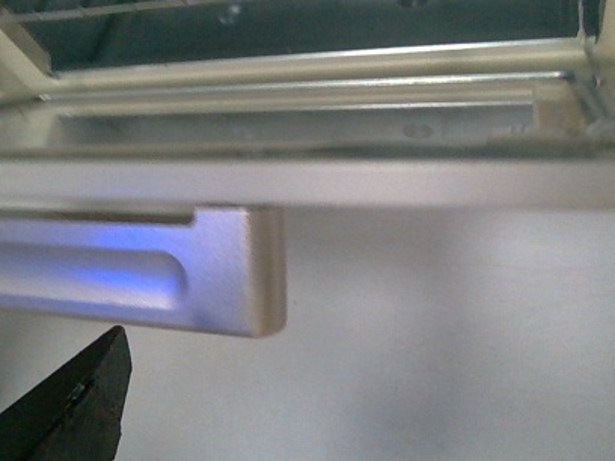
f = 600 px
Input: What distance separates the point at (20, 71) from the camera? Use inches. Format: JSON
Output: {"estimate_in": 11.3}
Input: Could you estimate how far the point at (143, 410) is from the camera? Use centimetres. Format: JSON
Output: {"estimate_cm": 24.8}
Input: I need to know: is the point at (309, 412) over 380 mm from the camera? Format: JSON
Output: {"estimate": false}
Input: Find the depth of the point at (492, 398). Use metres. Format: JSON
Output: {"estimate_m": 0.214}
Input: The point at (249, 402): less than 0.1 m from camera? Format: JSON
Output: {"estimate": false}
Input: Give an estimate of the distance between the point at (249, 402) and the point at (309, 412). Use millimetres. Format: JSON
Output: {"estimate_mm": 25}
